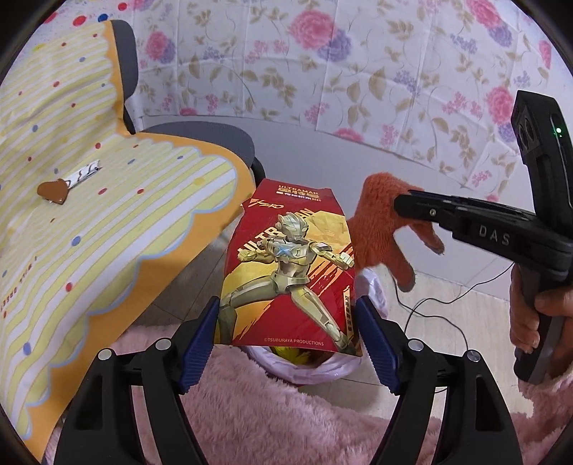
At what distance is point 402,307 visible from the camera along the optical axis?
0.673 m

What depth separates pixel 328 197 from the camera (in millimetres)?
210

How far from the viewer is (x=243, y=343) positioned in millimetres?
94

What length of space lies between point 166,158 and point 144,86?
23.52 inches

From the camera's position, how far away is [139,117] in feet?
1.945

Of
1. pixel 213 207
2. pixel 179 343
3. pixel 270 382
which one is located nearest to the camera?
pixel 179 343

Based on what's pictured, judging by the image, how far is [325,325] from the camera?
101 millimetres

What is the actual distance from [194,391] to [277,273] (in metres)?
0.113

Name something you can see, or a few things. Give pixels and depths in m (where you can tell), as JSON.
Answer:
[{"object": "brown heart-shaped scrap", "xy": [52, 191]}, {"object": "red Ultraman box", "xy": [290, 271], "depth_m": 0.121}, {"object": "pink fluffy rug", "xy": [268, 422]}, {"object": "white wrapper", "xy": [86, 171]}, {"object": "glove", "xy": [379, 229], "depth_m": 0.182}, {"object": "trash bin", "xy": [323, 372], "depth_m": 0.279}]

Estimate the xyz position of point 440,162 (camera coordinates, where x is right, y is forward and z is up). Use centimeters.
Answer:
(40.5, 45.4, 21.6)

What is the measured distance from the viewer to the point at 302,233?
0.487 feet

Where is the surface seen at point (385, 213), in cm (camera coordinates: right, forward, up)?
(8.4, 17.8, 2.6)

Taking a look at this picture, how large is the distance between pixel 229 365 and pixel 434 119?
0.615m

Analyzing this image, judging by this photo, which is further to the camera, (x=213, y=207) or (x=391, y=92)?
(x=391, y=92)

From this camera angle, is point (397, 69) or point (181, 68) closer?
point (397, 69)

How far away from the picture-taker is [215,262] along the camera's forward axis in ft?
2.375

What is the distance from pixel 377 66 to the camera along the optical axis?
344mm

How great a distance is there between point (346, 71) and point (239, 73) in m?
0.274
